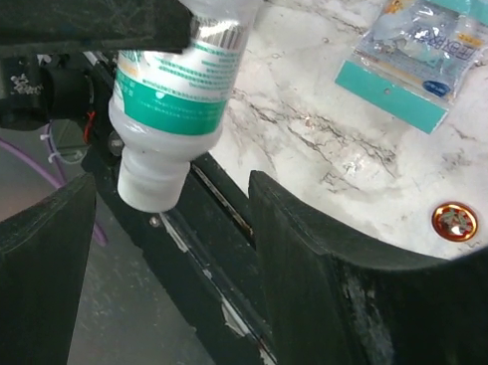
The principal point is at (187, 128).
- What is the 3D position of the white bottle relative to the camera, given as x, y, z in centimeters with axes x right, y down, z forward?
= (-0.6, -0.9, 13.2)
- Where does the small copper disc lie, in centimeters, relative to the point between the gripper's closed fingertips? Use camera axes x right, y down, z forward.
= (18.5, 4.3, 10.8)
